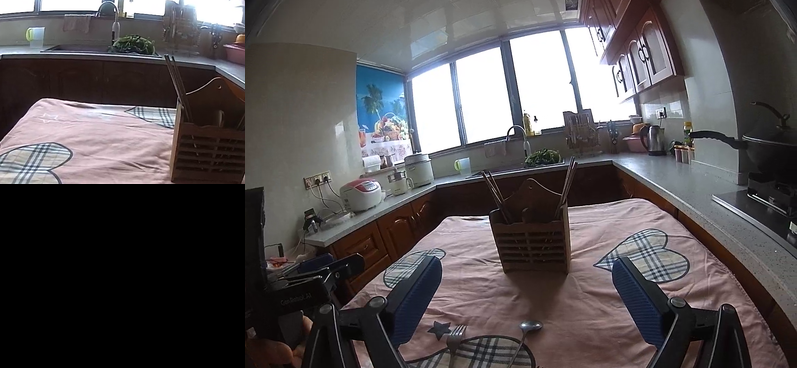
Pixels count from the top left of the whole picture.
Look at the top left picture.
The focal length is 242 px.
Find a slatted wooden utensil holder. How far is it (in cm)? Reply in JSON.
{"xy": [211, 147], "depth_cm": 40.5}
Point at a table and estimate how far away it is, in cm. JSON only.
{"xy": [112, 179], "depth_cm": 41.8}
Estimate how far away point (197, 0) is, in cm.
200.5
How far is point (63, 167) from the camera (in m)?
0.43
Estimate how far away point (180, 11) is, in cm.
170.2
